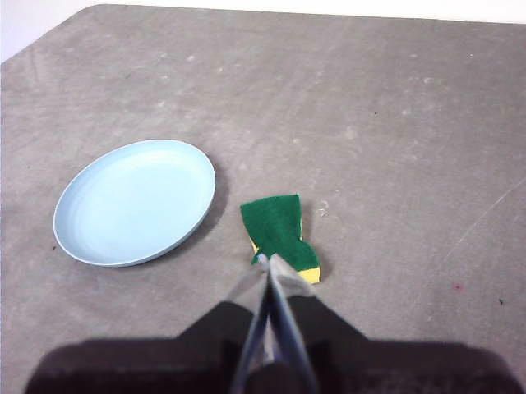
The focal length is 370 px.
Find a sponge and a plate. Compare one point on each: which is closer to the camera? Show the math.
Sponge: at (279, 231), depth: about 38.5 cm
Plate: at (136, 201), depth: about 47.9 cm
Compare the depths: 38.5 < 47.9
Closer to the camera: sponge
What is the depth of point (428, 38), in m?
0.641
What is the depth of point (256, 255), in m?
0.388
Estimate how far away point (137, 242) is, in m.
0.435
